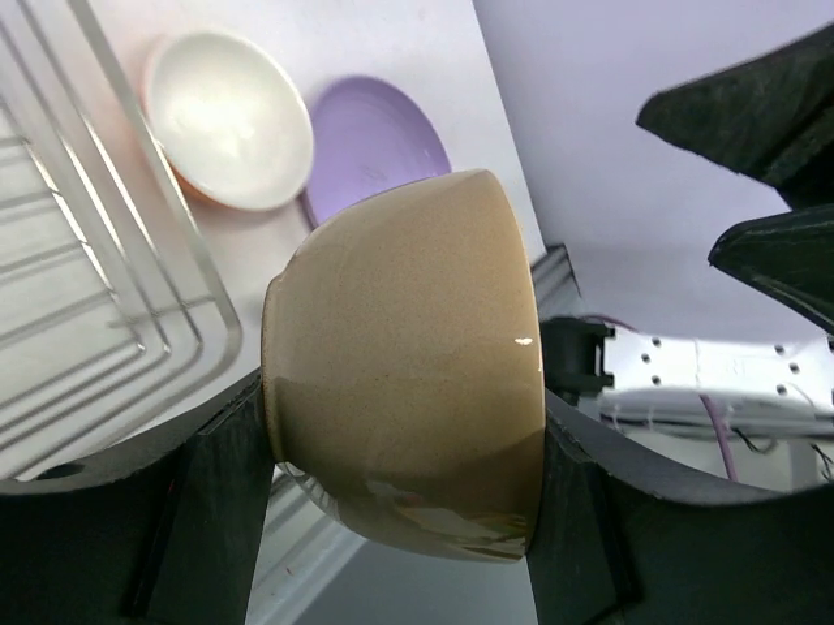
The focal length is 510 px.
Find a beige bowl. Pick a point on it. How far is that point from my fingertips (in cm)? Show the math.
Where the fingertips would meet: at (394, 376), depth: about 14.9 cm
Beige bowl: at (404, 384), depth: about 10.3 cm
Forward = object depth - fingertip depth = 10.3 - 14.9 = -4.6 cm
Right of the fingertips: about 0.4 cm
Down from the fingertips: about -0.4 cm
Total distance = sqrt(forward^2 + right^2 + down^2) = sqrt((-4.6)^2 + 0.4^2 + (-0.4)^2) = 4.6 cm
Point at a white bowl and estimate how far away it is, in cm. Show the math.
Pixel: (224, 110)
Edge pixels: (166, 153), (292, 85)
Apparent size = sqrt((292 - 166)^2 + (153 - 85)^2) = 143 px
Physical size: about 10.0 cm
Depth = focal length * physical size / apparent size = 510 * 10.0 / 143 = 35.7 cm
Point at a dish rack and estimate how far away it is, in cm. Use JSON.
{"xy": [120, 324], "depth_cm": 31.8}
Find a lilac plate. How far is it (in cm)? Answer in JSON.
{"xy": [378, 143], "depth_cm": 49.6}
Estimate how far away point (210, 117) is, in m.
0.370
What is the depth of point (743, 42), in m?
0.553
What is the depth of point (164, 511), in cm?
7.7
